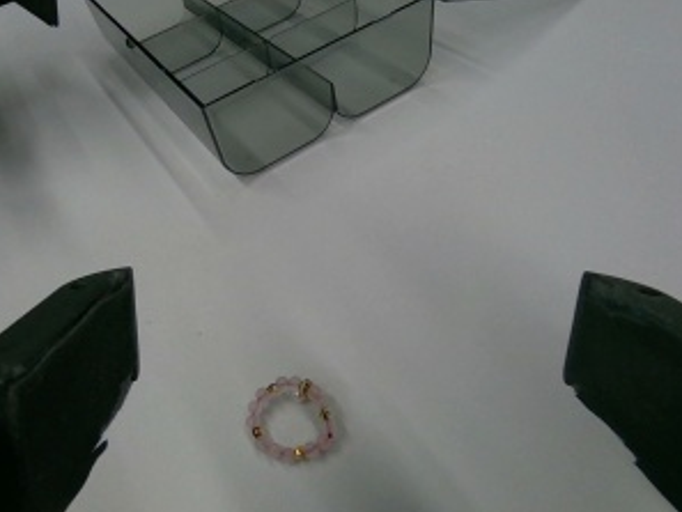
- depth of the spot at pixel (552, 171): 21.0 cm
- more distant: the spot at pixel (145, 258) or the spot at pixel (398, 428): The spot at pixel (145, 258)
- the spot at pixel (345, 210) or the spot at pixel (308, 308) in front: The spot at pixel (308, 308)
- the spot at pixel (614, 506) camera distance: 13.4 cm
- the spot at pixel (591, 1) depth (from camera): 28.9 cm
- the spot at pixel (591, 1) distance from the spot at pixel (614, 506): 26.9 cm
- estimated 3D distance, the spot at pixel (552, 171) to the spot at pixel (308, 308): 11.5 cm
